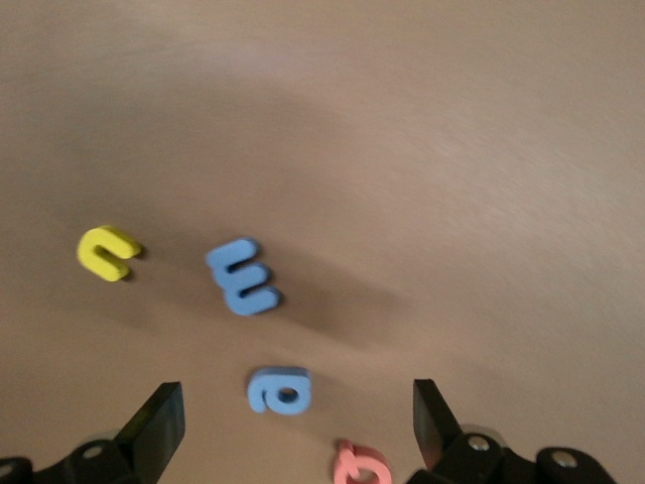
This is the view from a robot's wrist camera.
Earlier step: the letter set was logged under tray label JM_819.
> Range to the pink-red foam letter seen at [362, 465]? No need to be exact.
Roughly 214 mm
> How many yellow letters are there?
There is one yellow letter.
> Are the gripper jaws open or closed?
Open
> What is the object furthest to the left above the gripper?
It is a yellow letter, shaped like an n or u turned on its side.
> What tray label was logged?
The logged tray label was JM_819.
